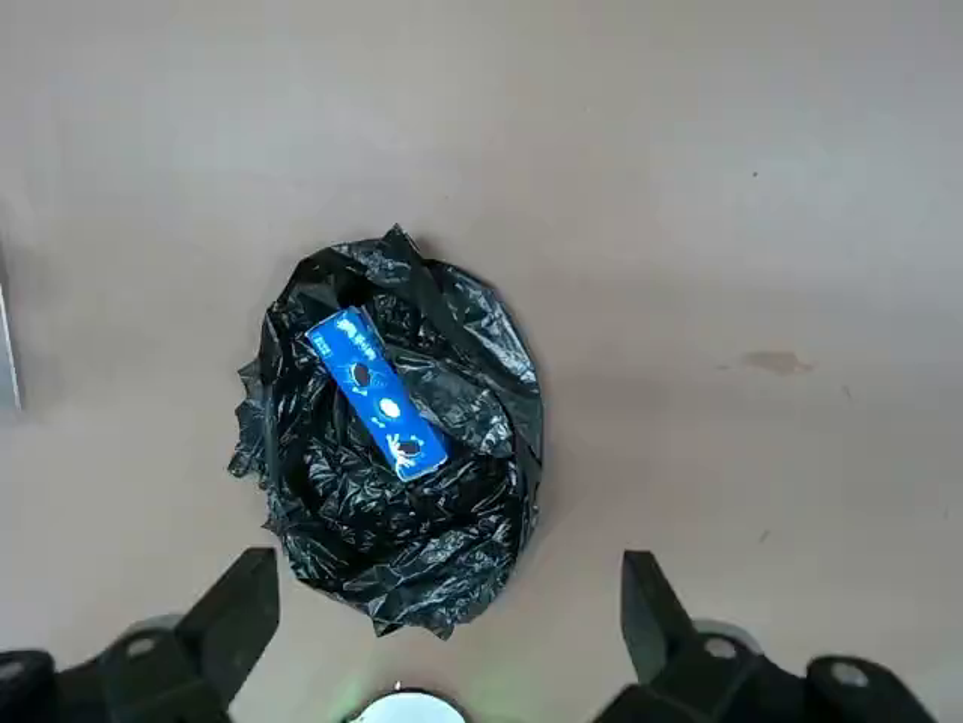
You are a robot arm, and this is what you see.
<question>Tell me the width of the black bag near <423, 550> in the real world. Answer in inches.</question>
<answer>about 12.9 in</answer>
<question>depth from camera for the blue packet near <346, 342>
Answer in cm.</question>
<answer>about 54.1 cm</answer>
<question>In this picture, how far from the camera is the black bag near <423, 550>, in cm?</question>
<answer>about 61.3 cm</answer>
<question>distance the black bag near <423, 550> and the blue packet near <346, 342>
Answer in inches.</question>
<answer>about 9.3 in</answer>
